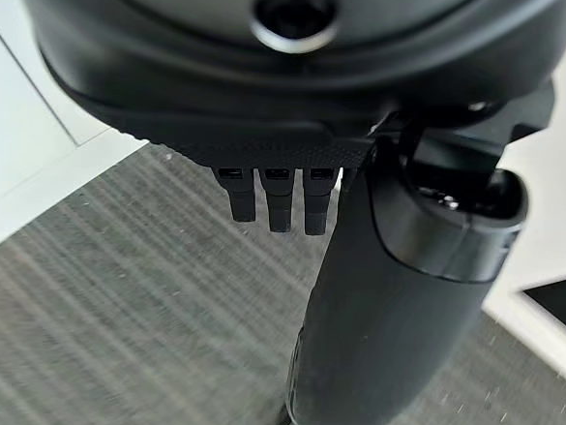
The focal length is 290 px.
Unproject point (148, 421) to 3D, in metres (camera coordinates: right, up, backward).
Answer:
(-0.226, -0.353, -0.497)

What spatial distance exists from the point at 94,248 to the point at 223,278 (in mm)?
248

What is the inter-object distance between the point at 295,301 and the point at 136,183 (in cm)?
42.2

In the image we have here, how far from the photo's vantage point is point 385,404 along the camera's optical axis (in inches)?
3.01

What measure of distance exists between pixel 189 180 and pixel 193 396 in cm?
42.9

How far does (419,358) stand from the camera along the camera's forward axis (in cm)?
6.7

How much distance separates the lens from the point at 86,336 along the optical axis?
528 millimetres

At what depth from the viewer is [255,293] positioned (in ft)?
1.971

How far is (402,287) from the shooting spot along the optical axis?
2.29 inches

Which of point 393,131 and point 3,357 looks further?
point 3,357

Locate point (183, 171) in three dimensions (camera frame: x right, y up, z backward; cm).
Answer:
(-22.3, 9.1, -68.1)

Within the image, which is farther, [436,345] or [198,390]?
[198,390]

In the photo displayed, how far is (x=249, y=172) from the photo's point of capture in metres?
0.121

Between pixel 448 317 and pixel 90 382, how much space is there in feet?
2.068

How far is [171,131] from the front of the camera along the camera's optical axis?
2.56 inches

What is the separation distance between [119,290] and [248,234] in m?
0.261

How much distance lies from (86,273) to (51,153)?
219mm

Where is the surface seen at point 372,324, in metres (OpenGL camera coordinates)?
(0.021, -0.026, -0.065)

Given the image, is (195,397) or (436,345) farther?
(195,397)

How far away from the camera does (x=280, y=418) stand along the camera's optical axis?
52.2cm

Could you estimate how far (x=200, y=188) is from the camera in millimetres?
672
